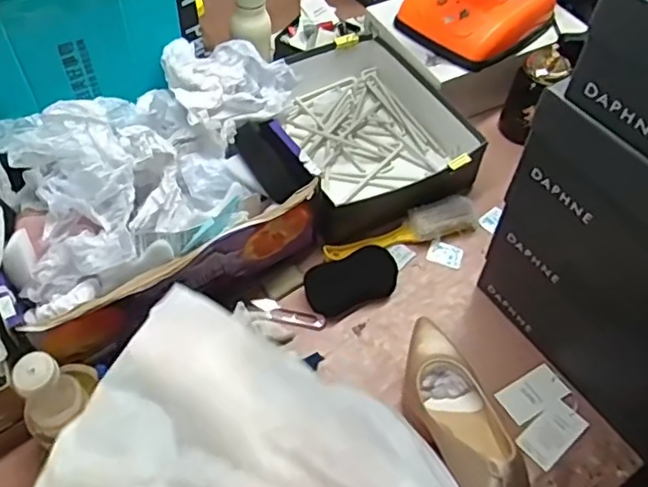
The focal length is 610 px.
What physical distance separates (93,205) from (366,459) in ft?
1.446

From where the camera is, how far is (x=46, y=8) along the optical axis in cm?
67.3

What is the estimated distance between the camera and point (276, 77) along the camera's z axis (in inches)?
32.36

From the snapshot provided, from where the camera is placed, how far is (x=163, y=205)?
0.738 meters

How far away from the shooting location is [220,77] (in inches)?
30.85

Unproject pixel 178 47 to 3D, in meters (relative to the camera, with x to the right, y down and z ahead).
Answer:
(-0.195, -0.263, 0.779)

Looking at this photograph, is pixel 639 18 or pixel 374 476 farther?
pixel 639 18

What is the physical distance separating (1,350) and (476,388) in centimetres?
51.0

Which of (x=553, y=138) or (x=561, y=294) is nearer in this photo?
(x=553, y=138)

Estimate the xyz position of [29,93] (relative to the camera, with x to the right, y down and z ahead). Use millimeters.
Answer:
(-384, -194, 744)

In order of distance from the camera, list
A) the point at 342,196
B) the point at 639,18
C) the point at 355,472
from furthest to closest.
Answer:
the point at 342,196 > the point at 639,18 > the point at 355,472

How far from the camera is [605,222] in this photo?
0.587 metres

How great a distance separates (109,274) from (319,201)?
27.8 cm

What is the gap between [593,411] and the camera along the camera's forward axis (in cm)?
75.6

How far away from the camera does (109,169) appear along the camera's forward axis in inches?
26.96

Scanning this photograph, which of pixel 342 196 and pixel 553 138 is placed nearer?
pixel 553 138

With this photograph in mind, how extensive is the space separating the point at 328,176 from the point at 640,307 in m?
0.459

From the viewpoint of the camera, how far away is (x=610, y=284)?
639mm

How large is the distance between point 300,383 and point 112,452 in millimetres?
147

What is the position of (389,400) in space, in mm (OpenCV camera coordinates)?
(74, 182, 755)

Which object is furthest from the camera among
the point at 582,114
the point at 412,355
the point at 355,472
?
the point at 412,355

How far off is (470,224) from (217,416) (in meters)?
0.560

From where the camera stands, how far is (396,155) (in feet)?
3.141
